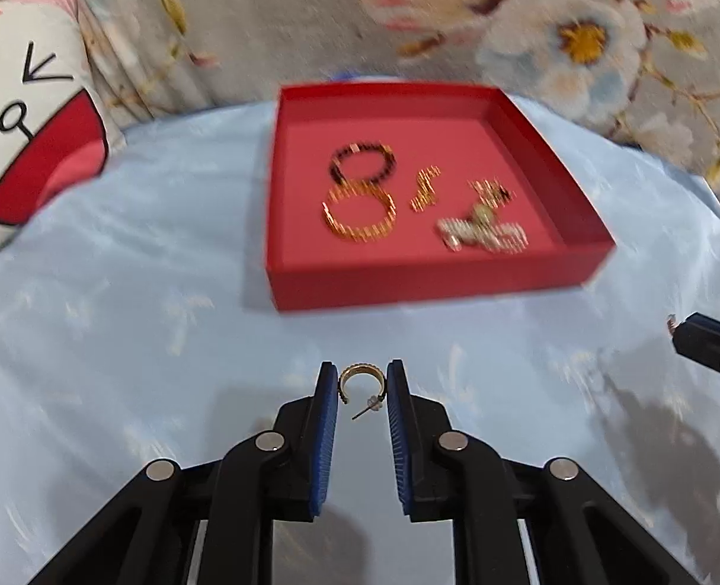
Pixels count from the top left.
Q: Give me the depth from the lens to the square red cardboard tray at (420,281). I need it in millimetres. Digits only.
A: 217
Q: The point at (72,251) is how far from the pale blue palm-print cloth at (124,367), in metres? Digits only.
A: 0.154
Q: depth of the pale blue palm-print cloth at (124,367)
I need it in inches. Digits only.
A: 7.6
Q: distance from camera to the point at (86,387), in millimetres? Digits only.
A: 177
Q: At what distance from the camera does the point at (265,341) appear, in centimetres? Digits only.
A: 21.6
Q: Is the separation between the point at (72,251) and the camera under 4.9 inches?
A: no
